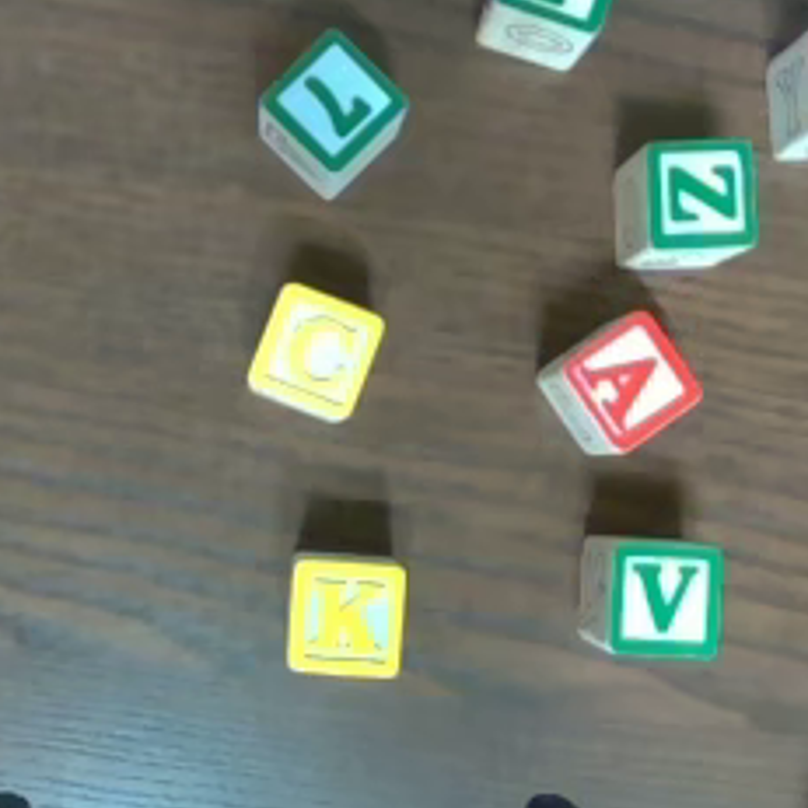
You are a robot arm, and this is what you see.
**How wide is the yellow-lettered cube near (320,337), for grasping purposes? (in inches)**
around 1.1 in

